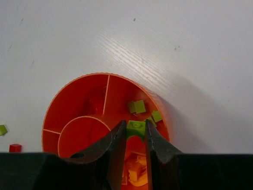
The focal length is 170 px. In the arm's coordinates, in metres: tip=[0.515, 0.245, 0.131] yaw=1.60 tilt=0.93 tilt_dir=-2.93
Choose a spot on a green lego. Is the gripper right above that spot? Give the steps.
Green lego: pixel (136, 127)
Spot straight below the gripper: (135, 123)
Gap right in the image ≈ 0.001 m
Gap up in the image ≈ -0.003 m
Image right, in the arm's axes = (cos(yaw), sin(yaw)) = (cos(1.60), sin(1.60)) = (-0.029, 1.000)
Image up, in the arm's axes = (-sin(yaw), cos(yaw)) = (-1.000, -0.029)
Move = gap right · image right + gap up · image up = 0.001 · (-0.029, 1.000) + (-0.003) · (-1.000, -0.029) = (0.003, 0.001) m
Target = tip + move = (0.515, 0.245) + (0.003, 0.001) = (0.518, 0.246) m
Length of the move = √(0.003² + 0.001²) = 0.003 m
Lined up (within 0.02 m)? 0.003 < 0.02, so yes
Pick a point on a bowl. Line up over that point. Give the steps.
Bowl: pixel (69, 93)
Spot straight below the gripper: (135, 123)
Gap right in the image ≈ -0.089 m
Gap up in the image ≈ 0.032 m
Image right, in the arm's axes = (cos(yaw), sin(yaw)) = (cos(1.60), sin(1.60)) = (-0.029, 1.000)
Image up, in the arm's axes = (-sin(yaw), cos(yaw)) = (-1.000, -0.029)
Move = gap right · image right + gap up · image up = -0.089 · (-0.029, 1.000) + 0.032 · (-1.000, -0.029) = (-0.029, -0.090) m
Target = tip + move = (0.515, 0.245) + (-0.029, -0.090) = (0.486, 0.155) m
Length of the move = √((-0.029)² + (-0.090)²) = 0.095 m
Lined up to begin with (within 0.02 m)? 0.095 ≥ 0.02, so no
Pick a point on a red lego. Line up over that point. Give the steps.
Red lego: pixel (15, 147)
Spot straight below the gripper: (135, 123)
Gap right in the image ≈ -0.267 m
Gap up in the image ≈ -0.060 m
Image right, in the arm's axes = (cos(yaw), sin(yaw)) = (cos(1.60), sin(1.60)) = (-0.029, 1.000)
Image up, in the arm's axes = (-sin(yaw), cos(yaw)) = (-1.000, -0.029)
Move = gap right · image right + gap up · image up = -0.267 · (-0.029, 1.000) + (-0.060) · (-1.000, -0.029) = (0.068, -0.265) m
Target = tip + move = (0.515, 0.245) + (0.068, -0.265) = (0.583, -0.020) m
Length of the move = √(0.068² + (-0.265)²) = 0.274 m
Lined up to begin with (within 0.02 m)? 0.274 ≥ 0.02, so no
